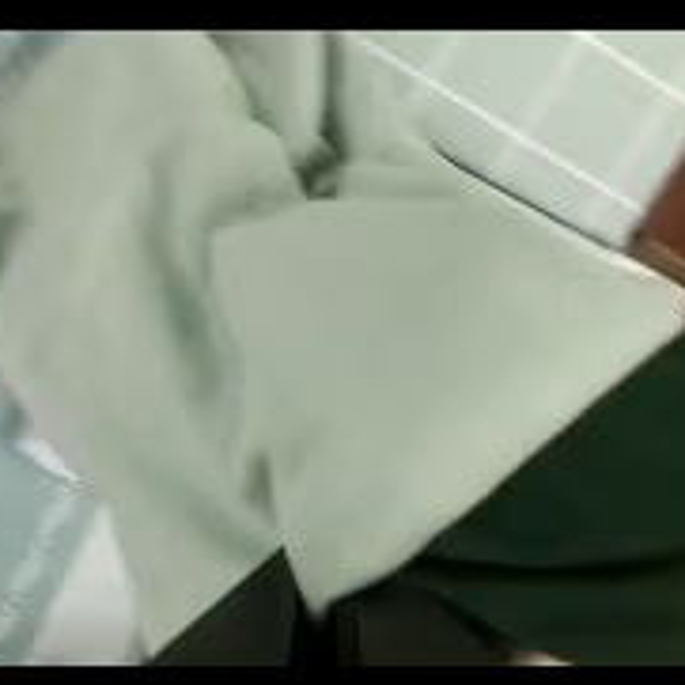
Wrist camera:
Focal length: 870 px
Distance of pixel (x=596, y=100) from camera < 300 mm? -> No.
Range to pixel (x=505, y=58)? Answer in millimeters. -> 414 mm.
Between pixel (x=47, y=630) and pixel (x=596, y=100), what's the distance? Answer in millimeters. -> 376 mm.
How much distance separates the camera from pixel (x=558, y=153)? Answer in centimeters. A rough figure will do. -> 43 cm.
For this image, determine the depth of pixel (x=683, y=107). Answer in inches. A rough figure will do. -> 17 in.
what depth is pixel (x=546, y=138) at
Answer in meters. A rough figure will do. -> 0.42 m.
